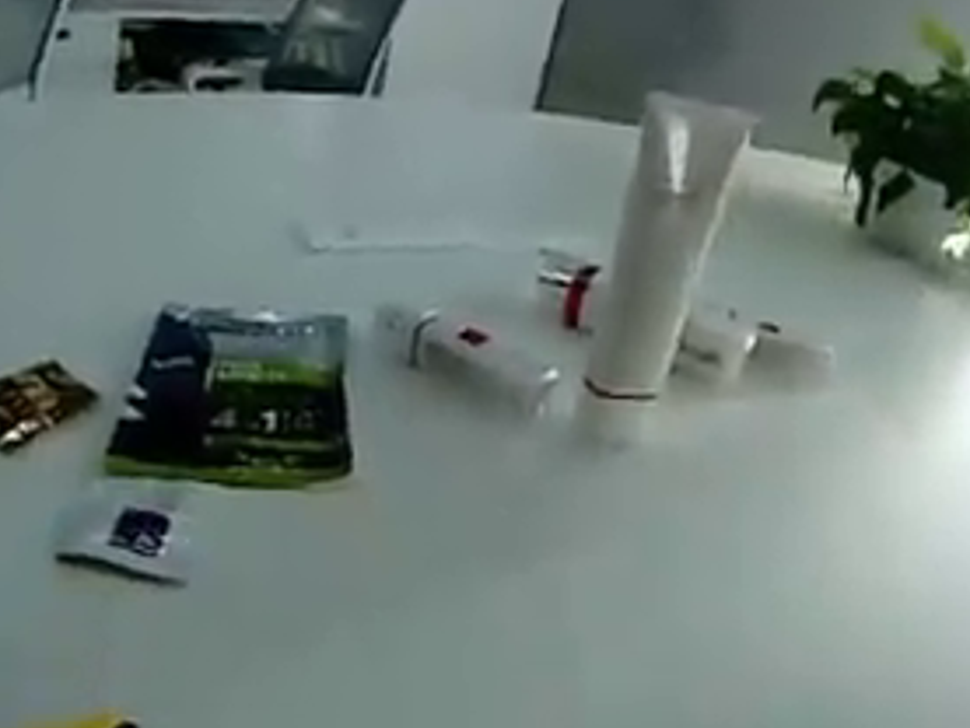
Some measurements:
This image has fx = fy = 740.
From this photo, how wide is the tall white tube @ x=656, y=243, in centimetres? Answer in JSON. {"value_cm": 4.5}
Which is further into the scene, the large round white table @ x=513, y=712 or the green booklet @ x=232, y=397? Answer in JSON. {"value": "green booklet"}
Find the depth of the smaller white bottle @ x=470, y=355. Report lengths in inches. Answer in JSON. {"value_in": 15.6}
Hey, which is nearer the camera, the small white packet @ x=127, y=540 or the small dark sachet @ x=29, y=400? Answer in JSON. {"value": "small white packet"}
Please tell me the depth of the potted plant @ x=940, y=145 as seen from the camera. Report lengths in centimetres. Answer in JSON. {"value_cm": 94.3}
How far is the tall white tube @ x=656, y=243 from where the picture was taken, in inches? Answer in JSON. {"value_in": 13.5}
